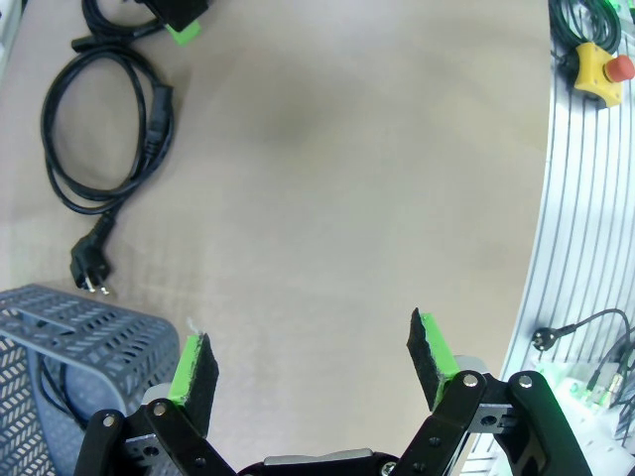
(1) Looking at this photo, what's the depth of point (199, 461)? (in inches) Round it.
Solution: 3 inches
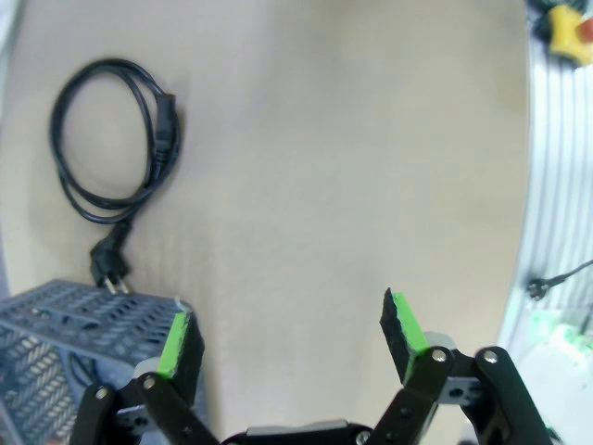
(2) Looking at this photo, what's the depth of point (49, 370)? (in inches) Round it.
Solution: 12 inches
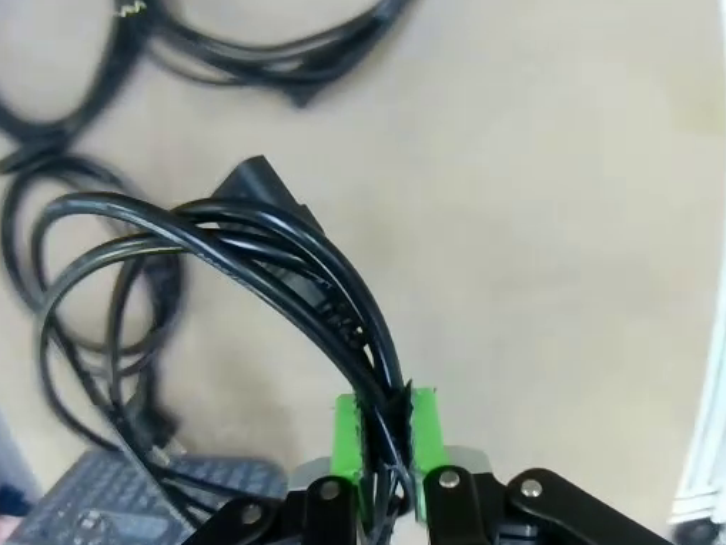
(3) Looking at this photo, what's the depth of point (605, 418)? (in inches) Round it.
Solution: 12 inches
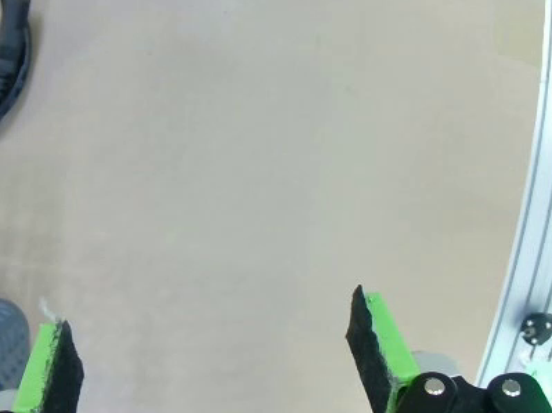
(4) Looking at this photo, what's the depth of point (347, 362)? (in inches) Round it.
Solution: 12 inches
